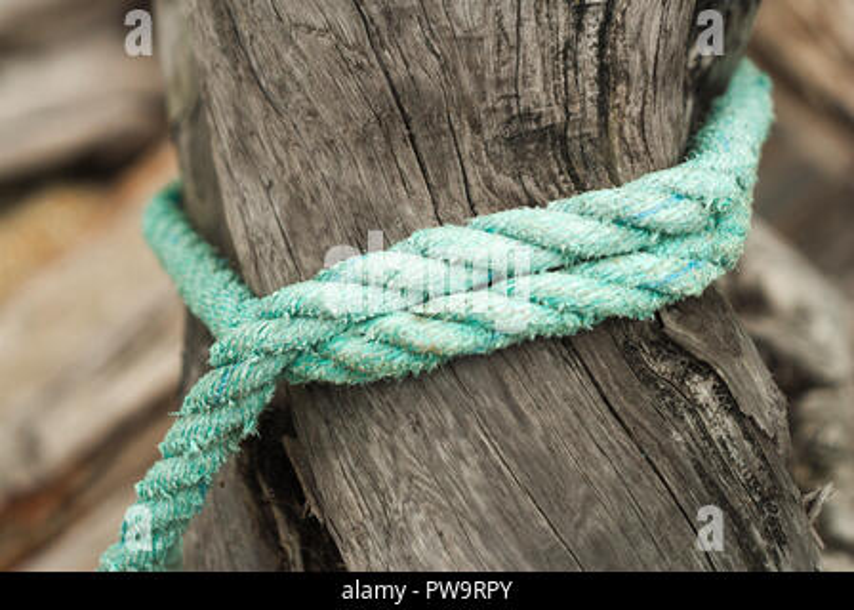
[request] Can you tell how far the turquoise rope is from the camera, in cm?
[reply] 41.3cm.
